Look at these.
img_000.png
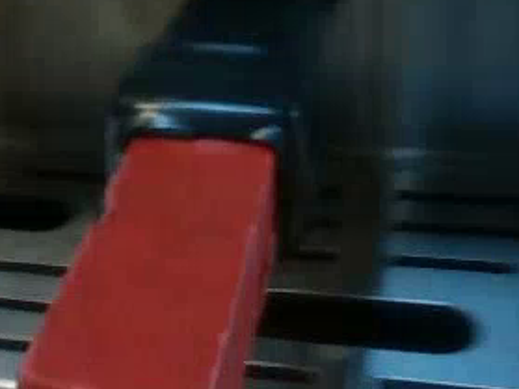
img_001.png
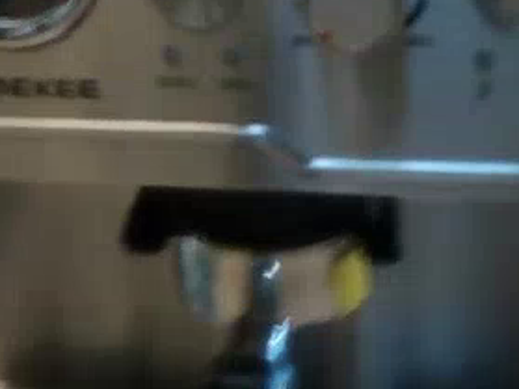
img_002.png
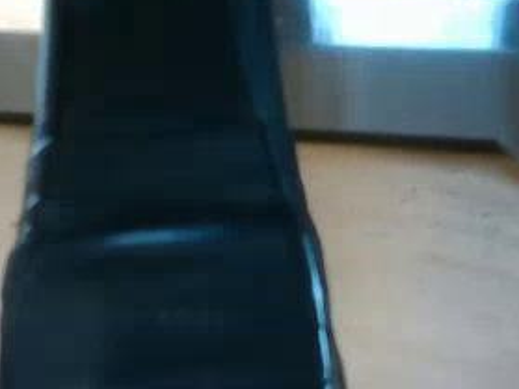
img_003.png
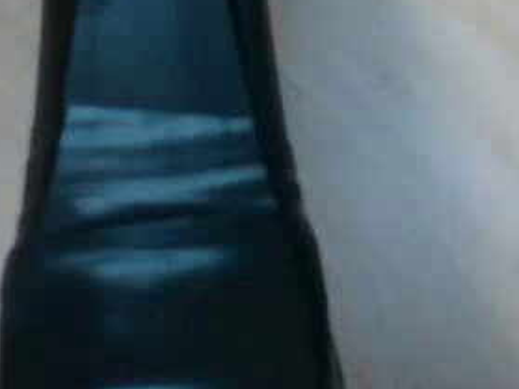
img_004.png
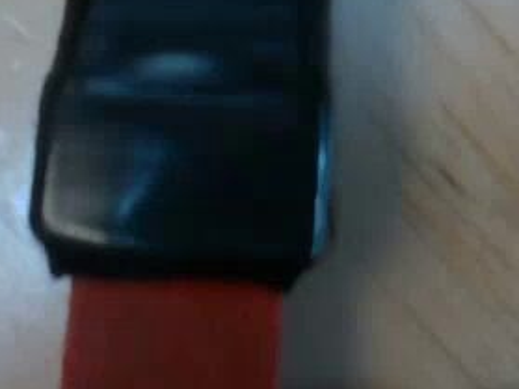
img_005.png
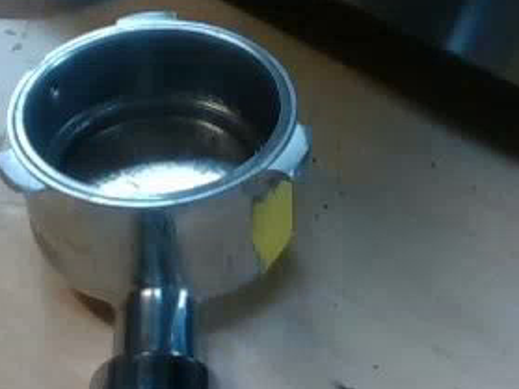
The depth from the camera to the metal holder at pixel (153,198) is 0.214m.
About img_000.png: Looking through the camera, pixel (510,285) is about 0.281m away.
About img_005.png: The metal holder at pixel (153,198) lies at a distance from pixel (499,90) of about 0.097m.
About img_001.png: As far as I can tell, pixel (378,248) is 0.305m from the camera.
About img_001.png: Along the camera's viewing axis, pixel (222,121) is 0.240m out.
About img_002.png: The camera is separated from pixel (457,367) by 0.256m.
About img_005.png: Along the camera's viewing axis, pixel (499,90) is 0.271m out.
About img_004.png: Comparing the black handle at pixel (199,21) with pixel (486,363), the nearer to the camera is the black handle at pixel (199,21).
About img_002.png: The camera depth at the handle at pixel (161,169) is 0.093m.
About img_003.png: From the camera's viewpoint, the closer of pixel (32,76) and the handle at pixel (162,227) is the handle at pixel (162,227).
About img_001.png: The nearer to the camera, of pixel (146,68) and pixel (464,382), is pixel (146,68).
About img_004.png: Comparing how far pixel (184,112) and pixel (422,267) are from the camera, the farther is pixel (422,267).
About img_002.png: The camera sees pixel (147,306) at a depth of 0.086m.
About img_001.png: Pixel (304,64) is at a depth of 0.229m.
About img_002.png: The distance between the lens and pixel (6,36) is 0.239m.
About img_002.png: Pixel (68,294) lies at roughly 0.086m from the camera.
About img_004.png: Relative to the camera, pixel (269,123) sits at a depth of 0.089m.
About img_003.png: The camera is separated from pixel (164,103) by 0.097m.
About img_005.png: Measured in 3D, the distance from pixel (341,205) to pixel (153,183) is 0.047m.
